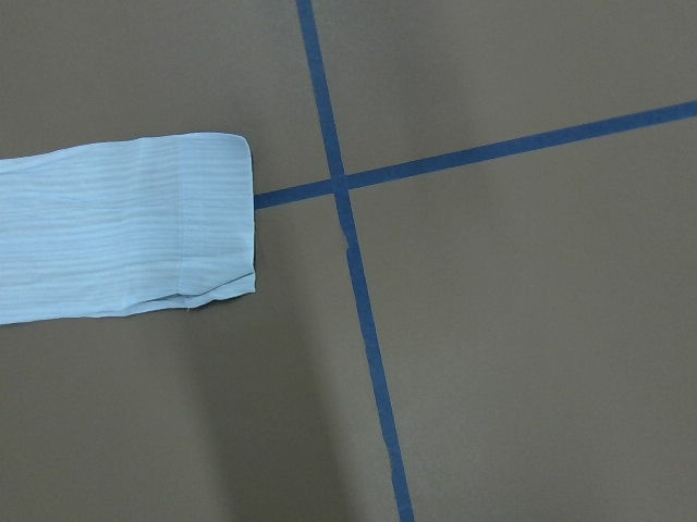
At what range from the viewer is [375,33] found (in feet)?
1.118

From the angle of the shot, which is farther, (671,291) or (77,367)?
(77,367)

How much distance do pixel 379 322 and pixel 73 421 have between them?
0.757 feet

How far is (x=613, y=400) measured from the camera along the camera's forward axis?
341 millimetres

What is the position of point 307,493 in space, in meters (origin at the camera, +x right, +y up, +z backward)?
(-0.030, -0.164, -0.353)

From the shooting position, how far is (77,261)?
0.356m

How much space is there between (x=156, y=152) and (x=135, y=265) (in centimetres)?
8.0

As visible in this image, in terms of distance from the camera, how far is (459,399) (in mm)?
346

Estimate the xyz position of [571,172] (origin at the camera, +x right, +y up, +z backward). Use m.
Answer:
(0.148, 0.058, -0.337)

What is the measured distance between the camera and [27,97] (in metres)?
0.355

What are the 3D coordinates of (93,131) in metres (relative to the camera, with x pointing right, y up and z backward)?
(-0.180, 0.090, -0.353)

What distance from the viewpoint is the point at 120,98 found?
35.1cm

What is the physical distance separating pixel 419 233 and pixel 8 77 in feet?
1.020

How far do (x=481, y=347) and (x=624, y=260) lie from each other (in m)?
0.112

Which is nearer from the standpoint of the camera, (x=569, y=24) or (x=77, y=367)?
(x=569, y=24)

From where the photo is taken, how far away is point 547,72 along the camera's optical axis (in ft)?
1.103

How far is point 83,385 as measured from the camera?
14.14 inches

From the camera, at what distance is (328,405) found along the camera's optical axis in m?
0.351

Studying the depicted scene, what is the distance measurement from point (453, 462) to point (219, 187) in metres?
0.249

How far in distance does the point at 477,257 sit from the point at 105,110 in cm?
27.8
